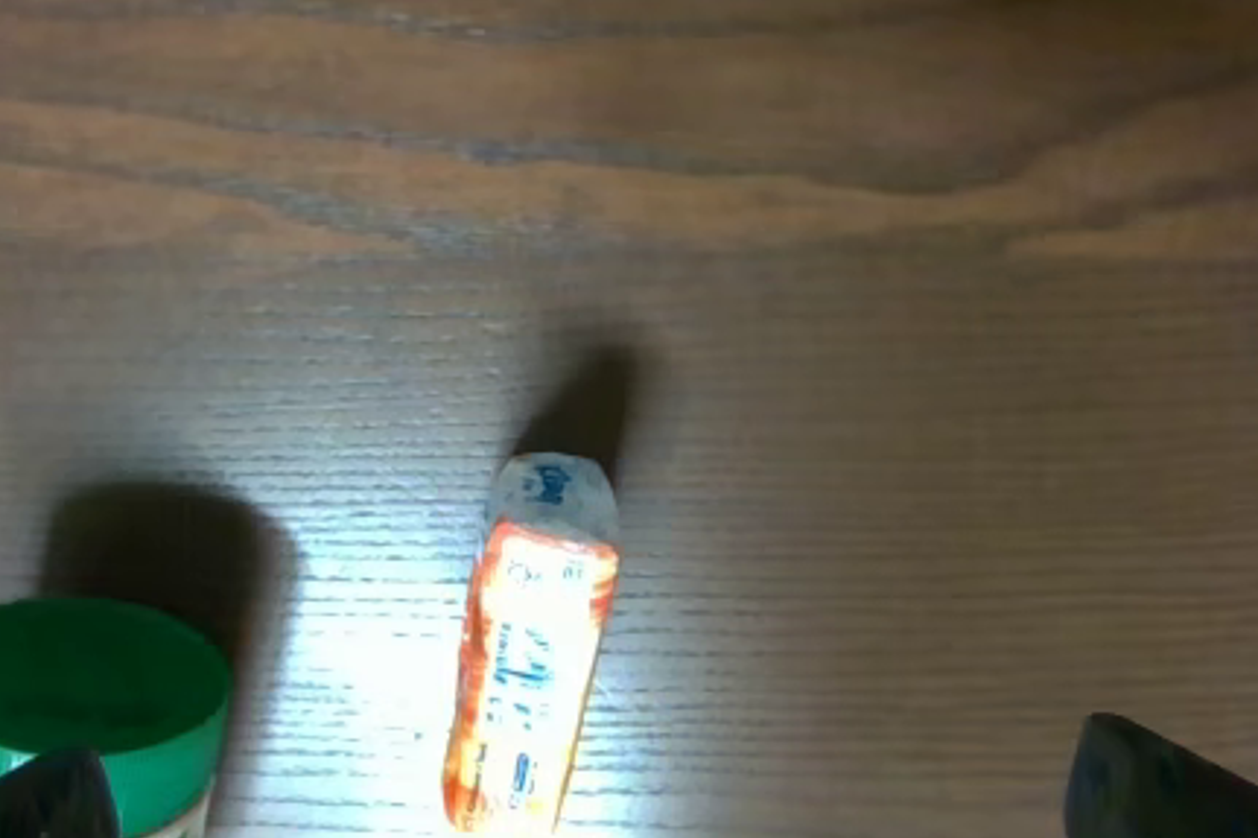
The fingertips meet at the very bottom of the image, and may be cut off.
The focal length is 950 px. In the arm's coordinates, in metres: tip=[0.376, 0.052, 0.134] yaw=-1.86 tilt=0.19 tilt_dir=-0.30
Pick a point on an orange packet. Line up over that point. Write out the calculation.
Orange packet: at (541, 588)
Going straight down, the gripper lands at: (570, 529)
Gap right in the image ≈ -0.005 m
Gap up in the image ≈ -0.011 m
Image right, in the arm's axes = (cos(yaw), sin(yaw)) = (cos(-1.86), sin(-1.86)) = (-0.285, -0.958)
Image up, in the arm's axes = (-sin(yaw), cos(yaw)) = (0.958, -0.285)
Move = gap right × image right + gap up × image up = -0.005 × (-0.285, -0.958) + (-0.011) × (0.958, -0.285) = (-0.009, 0.008) m
Target = tip + move = (0.376, 0.052) + (-0.009, 0.008) = (0.367, 0.060) m
Length of the move = √((-0.009)² + 0.008²) = 0.012 m
Lined up before the move (within 0.02 m)? 0.012 < 0.02, so yes
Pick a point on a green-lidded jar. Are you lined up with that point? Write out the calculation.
Green-lidded jar: at (56, 673)
Going straight down, the gripper lands at: (570, 529)
Gap right in the image ≈ -0.115 m
Gap up in the image ≈ -0.039 m
Image right, in the arm's axes = (cos(yaw), sin(yaw)) = (cos(-1.86), sin(-1.86)) = (-0.285, -0.958)
Image up, in the arm's axes = (-sin(yaw), cos(yaw)) = (0.958, -0.285)
Move = gap right × image right + gap up × image up = -0.115 × (-0.285, -0.958) + (-0.039) × (0.958, -0.285) = (-0.005, 0.121) m
Target = tip + move = (0.376, 0.052) + (-0.005, 0.121) = (0.371, 0.173) m
Length of the move = √((-0.005)² + 0.121²) = 0.121 m
Lined up (within 0.02 m)? 0.121 ≥ 0.02, so no
